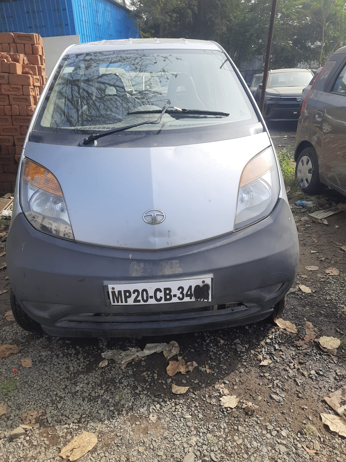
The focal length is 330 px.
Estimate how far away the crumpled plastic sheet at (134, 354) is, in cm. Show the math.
Edges: (101, 356), (168, 345)
Physical size ≈ 35.2 cm
Size in pixels = √((168 - 101)² + (356 - 345)²) = 68 px
Depth = focal length · physical size / size in pixels = 330 · 35.2 / 68 = 170.8 cm
